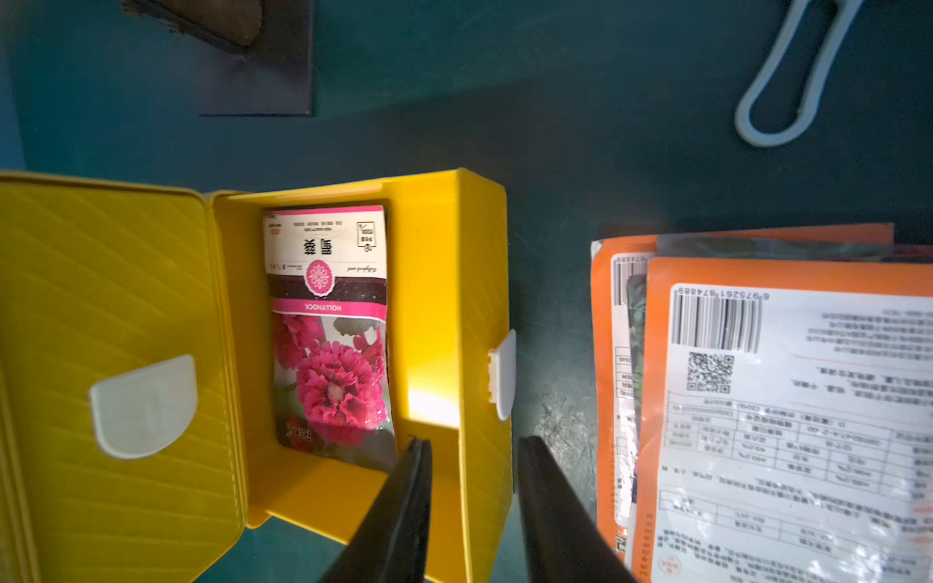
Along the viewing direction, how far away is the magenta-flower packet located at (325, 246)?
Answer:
The camera is 21.3 centimetres from the magenta-flower packet located at (325, 246).
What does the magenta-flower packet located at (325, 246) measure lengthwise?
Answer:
Looks like 16.6 centimetres.
